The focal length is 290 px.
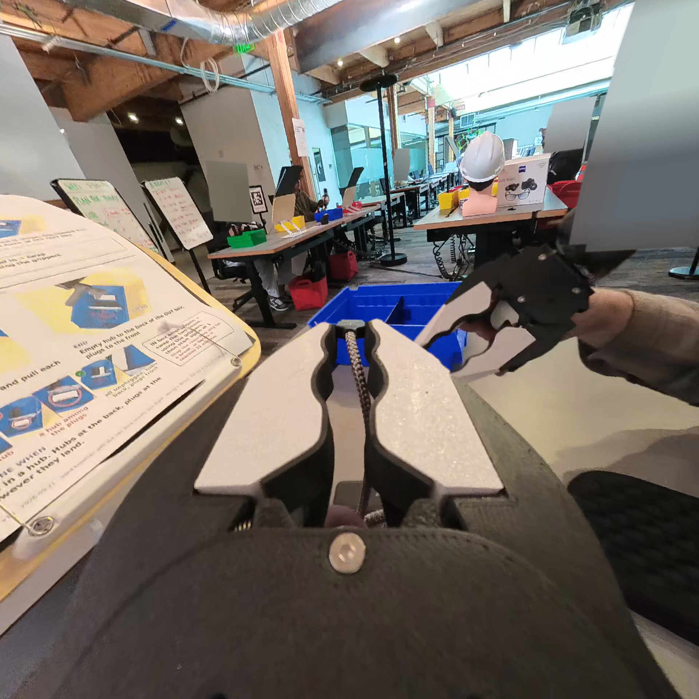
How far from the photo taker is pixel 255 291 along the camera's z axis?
103.66 inches

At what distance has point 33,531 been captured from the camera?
18.2cm

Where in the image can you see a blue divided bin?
(382, 310)

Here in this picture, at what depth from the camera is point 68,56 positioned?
14.530 ft

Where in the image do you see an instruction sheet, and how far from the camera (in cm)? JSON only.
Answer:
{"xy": [94, 340], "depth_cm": 28.3}

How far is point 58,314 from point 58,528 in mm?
193

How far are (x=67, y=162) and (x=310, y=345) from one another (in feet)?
16.834

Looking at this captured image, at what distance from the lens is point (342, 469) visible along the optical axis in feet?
1.300

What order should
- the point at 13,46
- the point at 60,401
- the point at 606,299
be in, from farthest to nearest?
the point at 13,46, the point at 606,299, the point at 60,401

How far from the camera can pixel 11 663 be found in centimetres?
27.5

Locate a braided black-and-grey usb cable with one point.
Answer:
(359,382)

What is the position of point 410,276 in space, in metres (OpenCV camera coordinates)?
(0.709, -0.848, 3.391)

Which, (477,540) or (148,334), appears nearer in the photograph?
(477,540)

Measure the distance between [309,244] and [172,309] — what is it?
8.327ft

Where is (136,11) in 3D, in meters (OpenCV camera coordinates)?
(-1.843, -2.926, 2.536)

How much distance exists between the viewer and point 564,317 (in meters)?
0.251

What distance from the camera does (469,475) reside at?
65 mm

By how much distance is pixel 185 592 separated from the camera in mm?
45

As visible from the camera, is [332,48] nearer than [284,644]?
No
